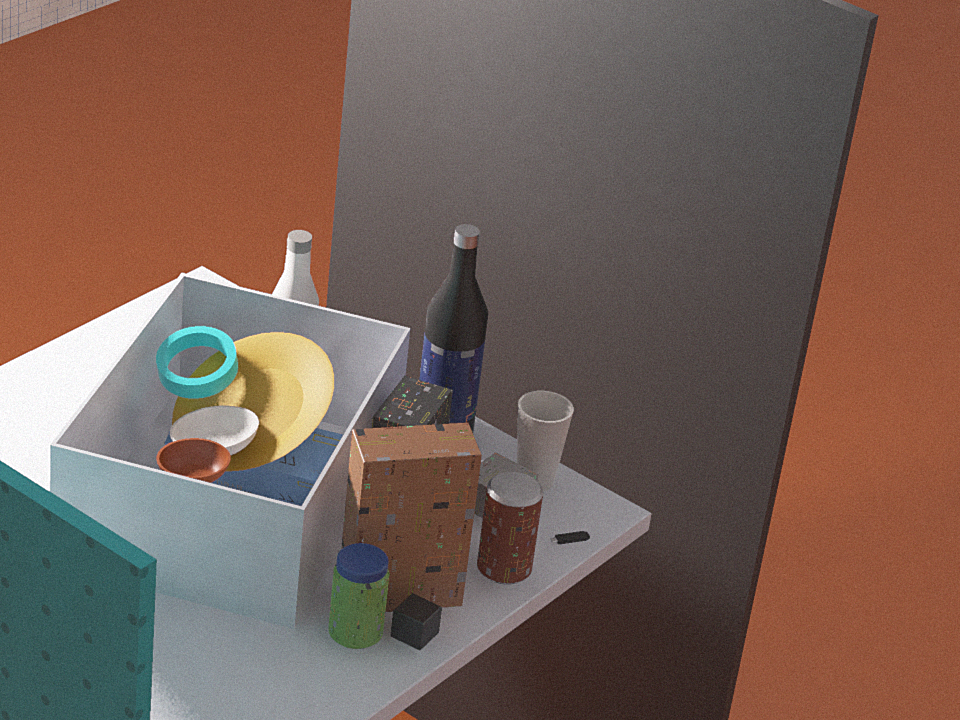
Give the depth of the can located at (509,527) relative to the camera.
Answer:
It's about 2.83 metres away.
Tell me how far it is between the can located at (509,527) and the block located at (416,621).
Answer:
0.17 metres
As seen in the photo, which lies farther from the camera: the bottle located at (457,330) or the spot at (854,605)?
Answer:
It's the spot at (854,605).
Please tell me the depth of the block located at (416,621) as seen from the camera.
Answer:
It's about 2.75 metres away.
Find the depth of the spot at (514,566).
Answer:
The camera is 2.86 metres from the spot at (514,566).
